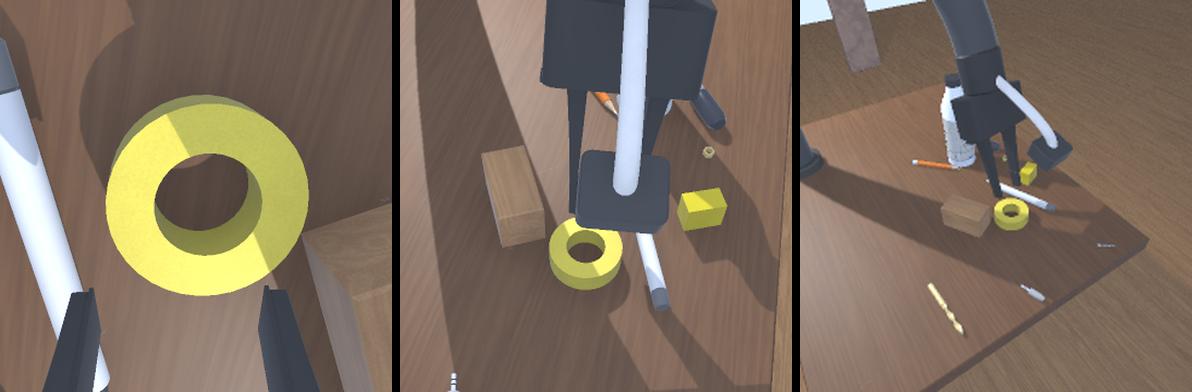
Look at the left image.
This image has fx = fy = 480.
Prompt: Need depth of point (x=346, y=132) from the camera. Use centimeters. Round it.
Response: Around 16 centimeters.

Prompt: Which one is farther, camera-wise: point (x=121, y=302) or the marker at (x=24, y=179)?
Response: Point (x=121, y=302) is the more distant one.

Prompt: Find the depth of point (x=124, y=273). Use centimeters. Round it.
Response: About 17 centimeters from the camera.

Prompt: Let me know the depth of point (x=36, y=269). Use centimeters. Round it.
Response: It's about 15 centimeters away.

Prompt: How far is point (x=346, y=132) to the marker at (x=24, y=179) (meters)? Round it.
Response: It's about 0.10 meters.

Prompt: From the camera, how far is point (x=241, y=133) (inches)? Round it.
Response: The camera is 5 inches from point (x=241, y=133).

